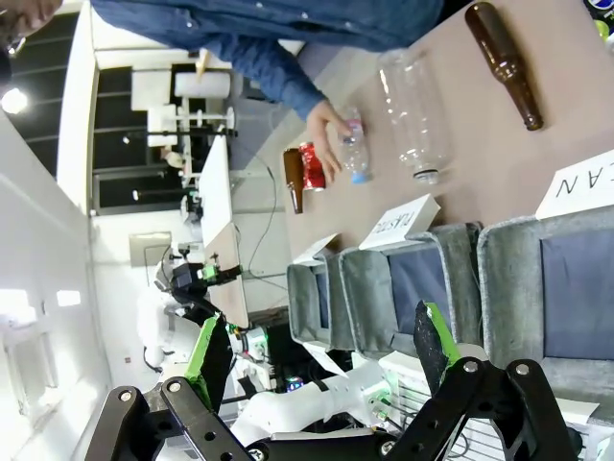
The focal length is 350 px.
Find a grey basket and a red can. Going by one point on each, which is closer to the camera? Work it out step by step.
Grey basket: at (512, 259), depth ≈ 39.8 cm
Red can: at (314, 181), depth ≈ 90.9 cm
Depths: 39.8 < 90.9
Closer: grey basket
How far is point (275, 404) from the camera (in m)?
0.813
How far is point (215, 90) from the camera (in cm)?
434.4
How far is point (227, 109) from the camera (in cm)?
471.9
